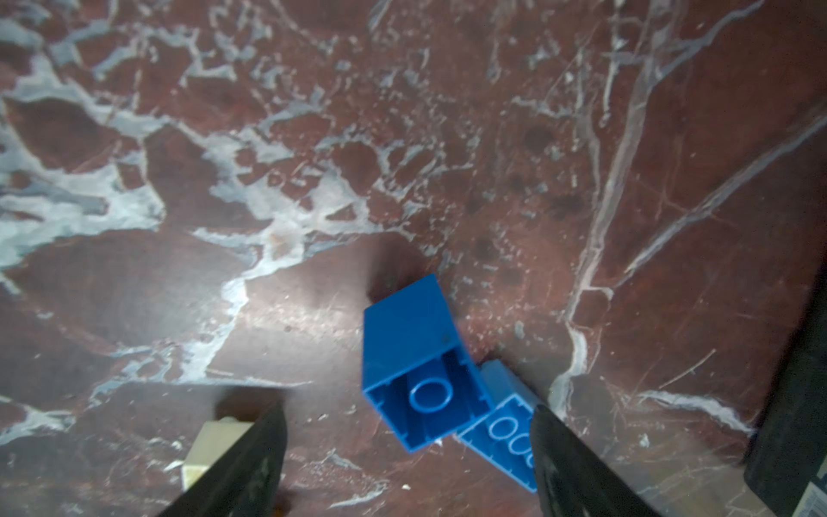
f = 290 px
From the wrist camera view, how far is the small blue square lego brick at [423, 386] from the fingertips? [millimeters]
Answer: 12
